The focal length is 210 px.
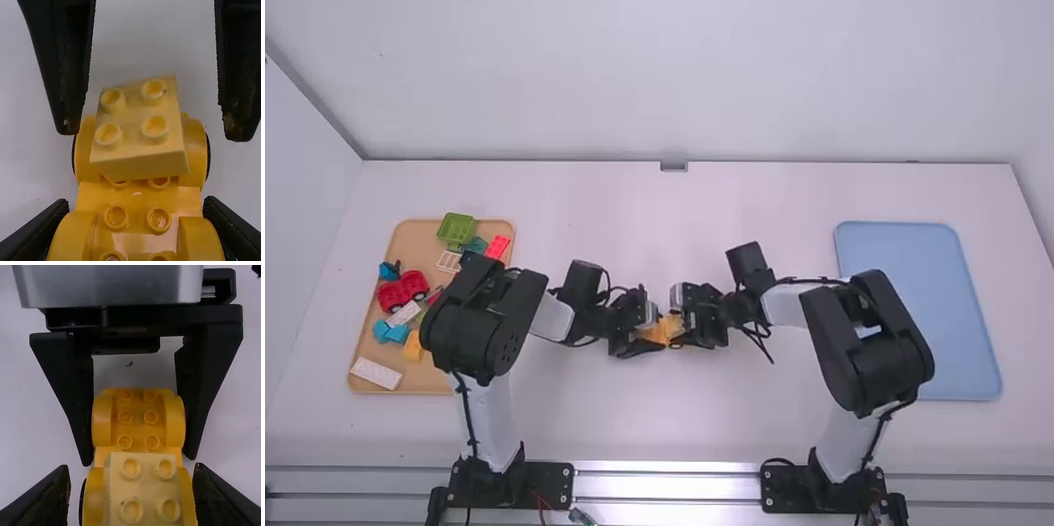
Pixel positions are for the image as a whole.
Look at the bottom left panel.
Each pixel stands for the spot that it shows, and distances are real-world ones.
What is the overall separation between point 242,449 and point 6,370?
0.201m

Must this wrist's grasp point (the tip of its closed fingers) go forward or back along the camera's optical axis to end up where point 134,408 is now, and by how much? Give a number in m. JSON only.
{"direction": "forward", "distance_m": 0.022}

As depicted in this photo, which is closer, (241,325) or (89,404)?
(241,325)

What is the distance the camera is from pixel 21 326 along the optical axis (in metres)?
0.218

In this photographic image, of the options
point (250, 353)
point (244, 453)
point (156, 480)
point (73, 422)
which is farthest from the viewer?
point (250, 353)

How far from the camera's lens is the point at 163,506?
8.8cm

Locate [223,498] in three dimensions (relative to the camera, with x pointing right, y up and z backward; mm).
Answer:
(28, -31, -64)

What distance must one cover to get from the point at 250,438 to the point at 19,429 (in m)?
0.167

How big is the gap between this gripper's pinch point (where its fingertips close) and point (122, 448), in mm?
15

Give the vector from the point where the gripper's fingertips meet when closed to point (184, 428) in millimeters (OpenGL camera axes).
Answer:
(28, 19, -18)

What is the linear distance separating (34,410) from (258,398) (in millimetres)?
174

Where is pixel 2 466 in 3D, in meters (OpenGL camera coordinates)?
(-0.089, -0.049, -0.146)

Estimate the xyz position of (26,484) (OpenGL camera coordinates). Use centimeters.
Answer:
(-6.8, -5.9, -13.9)

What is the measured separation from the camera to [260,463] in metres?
0.137

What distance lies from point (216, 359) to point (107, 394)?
0.197 feet

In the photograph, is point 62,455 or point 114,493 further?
point 62,455

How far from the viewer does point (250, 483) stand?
0.131 m

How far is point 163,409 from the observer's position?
0.382ft

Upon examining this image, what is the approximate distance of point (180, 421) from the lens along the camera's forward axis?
0.112 m

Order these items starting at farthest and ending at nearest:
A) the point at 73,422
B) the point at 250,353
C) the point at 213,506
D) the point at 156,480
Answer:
the point at 250,353, the point at 73,422, the point at 156,480, the point at 213,506

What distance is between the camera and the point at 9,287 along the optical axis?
0.841 ft

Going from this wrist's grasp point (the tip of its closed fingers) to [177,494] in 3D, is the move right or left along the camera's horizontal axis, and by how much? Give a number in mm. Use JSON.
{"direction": "right", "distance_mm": 20}

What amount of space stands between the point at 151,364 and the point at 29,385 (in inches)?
4.13

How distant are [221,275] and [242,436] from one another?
10.3 centimetres

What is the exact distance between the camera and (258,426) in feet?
0.491

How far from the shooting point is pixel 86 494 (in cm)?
9.4

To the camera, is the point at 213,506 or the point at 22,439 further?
the point at 22,439
